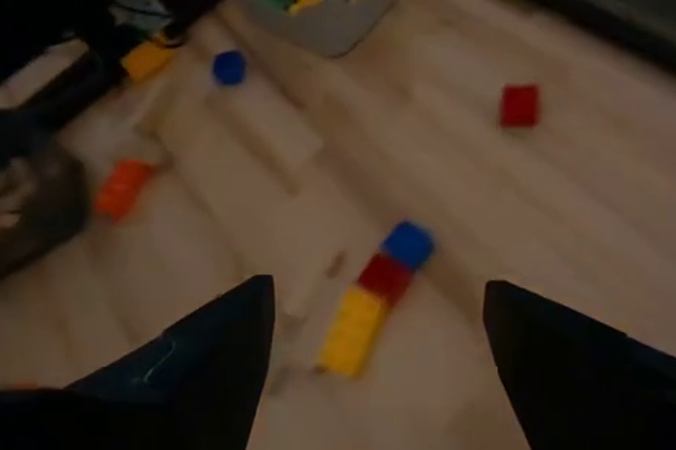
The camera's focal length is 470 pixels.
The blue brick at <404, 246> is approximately 1.4 inches in width.
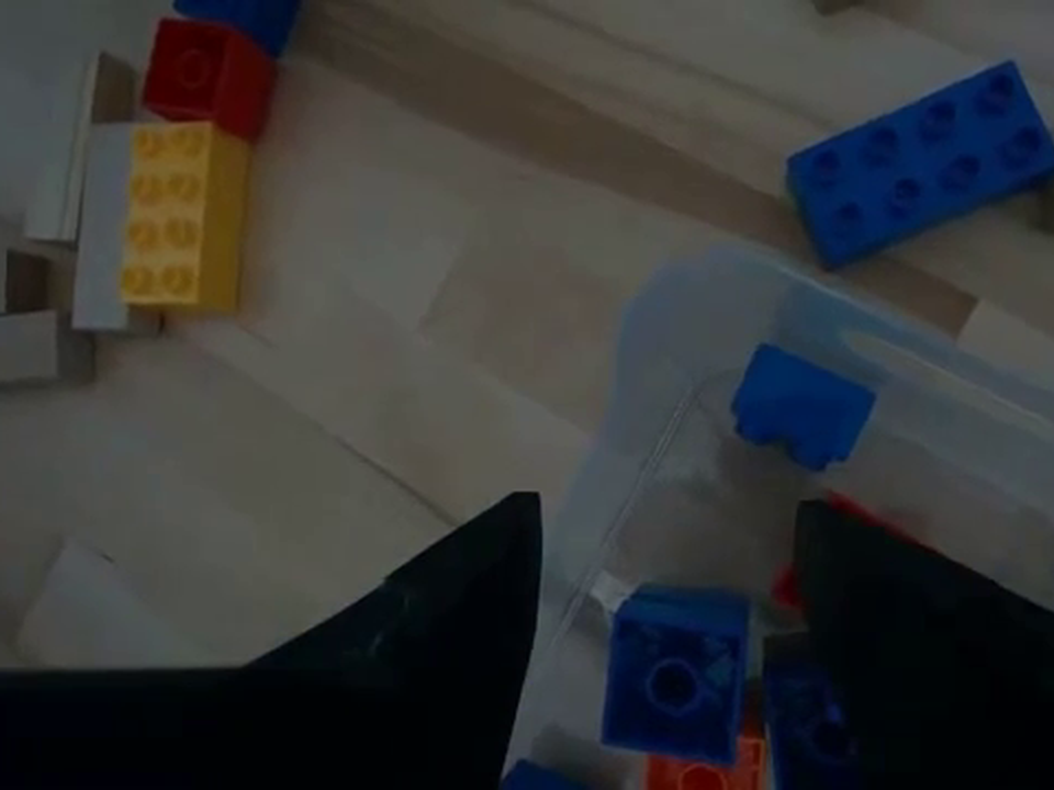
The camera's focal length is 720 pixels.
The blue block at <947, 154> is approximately 1.3 inches in width.
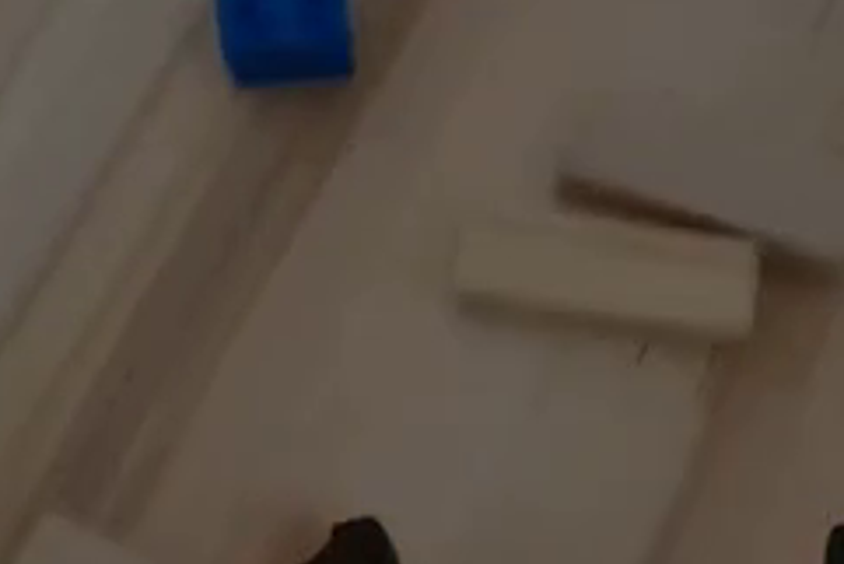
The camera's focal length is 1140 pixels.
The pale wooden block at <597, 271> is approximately 0.9 inches in width.
